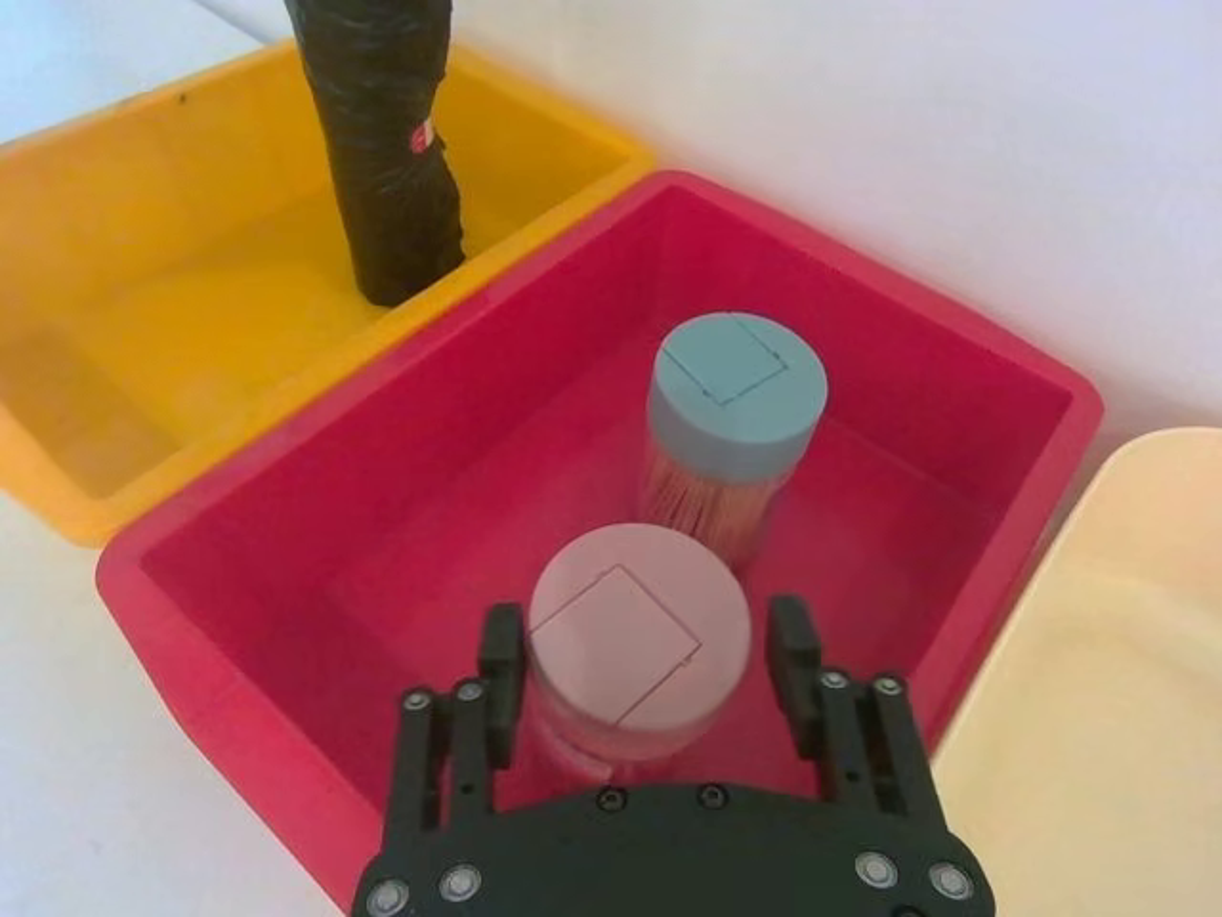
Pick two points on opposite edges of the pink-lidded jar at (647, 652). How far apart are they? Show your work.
Real size ≈ 4.8 cm
Opposite edges: (532, 655), (750, 650)
Apparent size = √((750 − 532)² + (655 − 650)²) = 218 px
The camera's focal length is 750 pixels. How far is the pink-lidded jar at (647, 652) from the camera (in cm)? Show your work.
Distance from the camera = focal length × real size / apparent size = 750 × 4.8 / 218 = 16.5 cm
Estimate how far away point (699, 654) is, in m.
0.165
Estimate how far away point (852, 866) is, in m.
0.098
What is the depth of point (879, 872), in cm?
9.7
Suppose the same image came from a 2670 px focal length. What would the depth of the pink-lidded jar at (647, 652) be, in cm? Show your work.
Distance from the camera = focal length × real size / apparent size = 2670 × 4.8 / 218 = 58.8 cm
